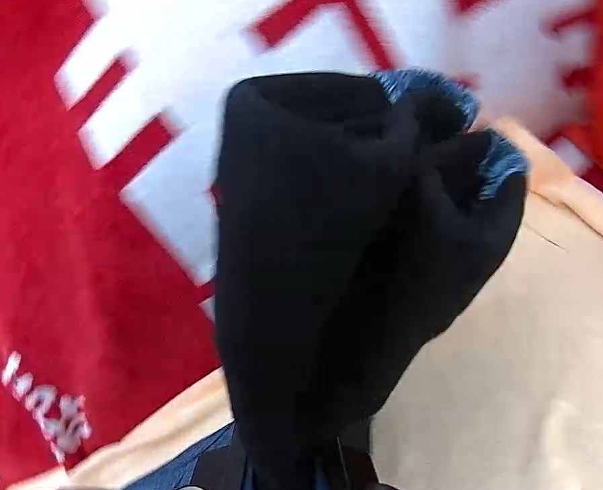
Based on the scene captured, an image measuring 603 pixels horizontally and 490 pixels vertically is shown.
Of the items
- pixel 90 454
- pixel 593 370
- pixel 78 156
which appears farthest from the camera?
pixel 90 454

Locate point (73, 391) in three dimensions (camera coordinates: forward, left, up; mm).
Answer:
(340, 222, -135)

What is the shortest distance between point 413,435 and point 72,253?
28.3 centimetres

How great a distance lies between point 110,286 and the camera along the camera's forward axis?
297 millimetres

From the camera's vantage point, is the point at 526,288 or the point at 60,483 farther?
the point at 60,483

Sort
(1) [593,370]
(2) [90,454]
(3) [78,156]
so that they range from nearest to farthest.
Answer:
(1) [593,370] < (3) [78,156] < (2) [90,454]

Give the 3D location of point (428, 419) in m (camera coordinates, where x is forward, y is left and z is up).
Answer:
(0.237, -0.082, -0.108)

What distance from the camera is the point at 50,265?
29.5 cm

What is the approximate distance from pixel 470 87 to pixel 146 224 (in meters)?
0.241

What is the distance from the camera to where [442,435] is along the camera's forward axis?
0.738ft

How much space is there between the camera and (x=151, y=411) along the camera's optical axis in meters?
0.354

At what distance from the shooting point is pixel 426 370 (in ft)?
0.847

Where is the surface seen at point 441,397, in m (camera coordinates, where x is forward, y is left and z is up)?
(0.240, -0.091, -0.094)

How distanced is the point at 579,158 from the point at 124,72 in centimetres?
33.8

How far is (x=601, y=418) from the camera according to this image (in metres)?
0.172

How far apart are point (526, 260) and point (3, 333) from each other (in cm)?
45.5

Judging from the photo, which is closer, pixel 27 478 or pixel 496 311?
pixel 496 311

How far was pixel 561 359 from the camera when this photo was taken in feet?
0.680

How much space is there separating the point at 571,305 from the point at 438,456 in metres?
0.128

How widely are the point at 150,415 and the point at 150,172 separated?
23.5cm

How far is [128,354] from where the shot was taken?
12.50 inches

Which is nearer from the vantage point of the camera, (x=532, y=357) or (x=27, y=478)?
(x=532, y=357)

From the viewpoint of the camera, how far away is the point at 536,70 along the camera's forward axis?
0.805 feet
